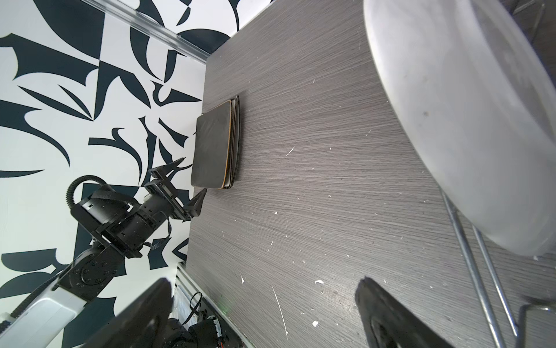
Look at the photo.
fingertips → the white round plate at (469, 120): 4.5 in.
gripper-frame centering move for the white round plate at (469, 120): Right by 3.5 in; up by 2.8 in.
